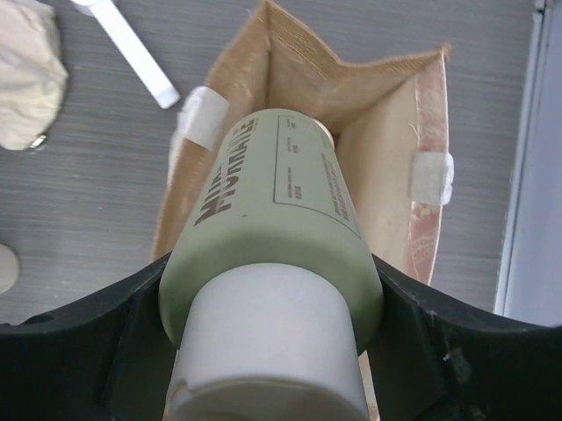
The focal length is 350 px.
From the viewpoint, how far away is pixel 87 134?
1.530ft

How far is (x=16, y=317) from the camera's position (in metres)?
0.468

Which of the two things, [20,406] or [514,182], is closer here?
[20,406]

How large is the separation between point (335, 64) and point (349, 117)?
128 millimetres

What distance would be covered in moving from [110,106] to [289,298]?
47.8cm

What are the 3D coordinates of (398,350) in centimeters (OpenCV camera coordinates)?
(3.4, 3.7, 9.4)

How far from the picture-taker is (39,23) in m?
0.417

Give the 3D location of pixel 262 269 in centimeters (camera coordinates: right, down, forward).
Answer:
(-0.4, 1.4, 8.9)

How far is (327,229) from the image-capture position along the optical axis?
0.320 feet

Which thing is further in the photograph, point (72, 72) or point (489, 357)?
point (72, 72)

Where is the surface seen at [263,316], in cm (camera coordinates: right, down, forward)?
(-0.3, 2.3, 7.7)

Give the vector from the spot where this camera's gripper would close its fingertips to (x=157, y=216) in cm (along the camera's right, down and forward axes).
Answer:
(-16.2, -1.5, 32.6)

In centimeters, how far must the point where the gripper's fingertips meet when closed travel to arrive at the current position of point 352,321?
5.6

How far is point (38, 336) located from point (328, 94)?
26.9cm

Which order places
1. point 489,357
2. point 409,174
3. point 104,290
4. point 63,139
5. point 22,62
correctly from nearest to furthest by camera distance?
point 489,357 < point 104,290 < point 409,174 < point 22,62 < point 63,139

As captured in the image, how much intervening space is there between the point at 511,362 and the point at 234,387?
0.153ft

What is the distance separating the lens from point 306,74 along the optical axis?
26.4 centimetres

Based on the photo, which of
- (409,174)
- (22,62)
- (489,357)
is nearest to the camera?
(489,357)

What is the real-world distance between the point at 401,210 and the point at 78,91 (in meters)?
0.445

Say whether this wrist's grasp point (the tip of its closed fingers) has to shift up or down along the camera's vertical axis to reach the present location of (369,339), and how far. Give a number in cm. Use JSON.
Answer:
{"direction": "down", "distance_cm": 2.2}

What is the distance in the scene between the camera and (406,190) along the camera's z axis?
0.272 metres

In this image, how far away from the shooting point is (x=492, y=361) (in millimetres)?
53

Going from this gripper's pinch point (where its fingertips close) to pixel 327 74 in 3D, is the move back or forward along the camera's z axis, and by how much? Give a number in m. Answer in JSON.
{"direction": "forward", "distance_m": 0.101}

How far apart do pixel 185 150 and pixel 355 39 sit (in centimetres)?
36.3

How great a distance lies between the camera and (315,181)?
0.119 metres

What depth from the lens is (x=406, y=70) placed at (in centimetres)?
25.5

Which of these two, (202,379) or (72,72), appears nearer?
(202,379)
